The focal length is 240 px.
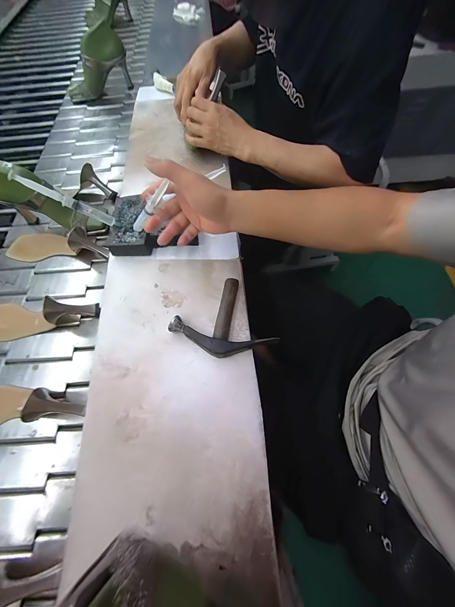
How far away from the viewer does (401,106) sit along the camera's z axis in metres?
1.048

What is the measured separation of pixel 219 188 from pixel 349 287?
0.593m

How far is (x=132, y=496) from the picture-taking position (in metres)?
0.305

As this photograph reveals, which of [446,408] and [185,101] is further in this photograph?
[185,101]

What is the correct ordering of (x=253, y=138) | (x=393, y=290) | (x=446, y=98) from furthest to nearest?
(x=446, y=98) → (x=393, y=290) → (x=253, y=138)

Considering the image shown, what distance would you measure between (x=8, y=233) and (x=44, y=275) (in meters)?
0.182

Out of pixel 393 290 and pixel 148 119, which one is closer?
pixel 148 119

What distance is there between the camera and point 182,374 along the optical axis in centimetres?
36.4

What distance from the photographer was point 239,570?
281 mm

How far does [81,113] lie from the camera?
764 millimetres

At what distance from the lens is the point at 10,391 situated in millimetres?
416

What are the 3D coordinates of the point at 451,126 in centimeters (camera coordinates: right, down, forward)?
(110.3, -87.6, 114.5)

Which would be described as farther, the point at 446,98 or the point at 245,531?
the point at 446,98

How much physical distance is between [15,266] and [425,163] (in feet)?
6.301

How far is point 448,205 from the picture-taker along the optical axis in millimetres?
270

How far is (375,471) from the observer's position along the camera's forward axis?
13.61 inches

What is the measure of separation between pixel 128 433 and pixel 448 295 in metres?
0.804

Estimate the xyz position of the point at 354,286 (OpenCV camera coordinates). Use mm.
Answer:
(392, -55, 737)

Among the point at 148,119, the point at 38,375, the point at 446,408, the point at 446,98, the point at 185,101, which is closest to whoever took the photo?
the point at 446,408

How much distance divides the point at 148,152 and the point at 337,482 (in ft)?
2.596

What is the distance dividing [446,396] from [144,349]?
1.271 feet

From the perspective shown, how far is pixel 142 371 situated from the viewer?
368mm

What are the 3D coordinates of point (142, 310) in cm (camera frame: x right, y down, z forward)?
(-14.9, 1.1, 41.1)
